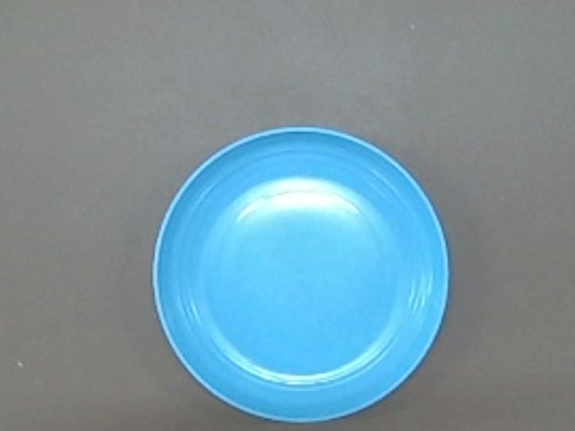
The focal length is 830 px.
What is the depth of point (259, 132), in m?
0.563
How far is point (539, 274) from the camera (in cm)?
56.8
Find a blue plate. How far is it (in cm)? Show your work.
Location: (302, 249)
Opposite edges: (301, 128), (301, 421)
Span in the image = 421 - 128 = 293 px
True span ≈ 19.6 cm
Depth = focal length * true span / span in the image = 830 * 19.6 / 293 = 55.5 cm
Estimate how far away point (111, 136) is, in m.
0.567
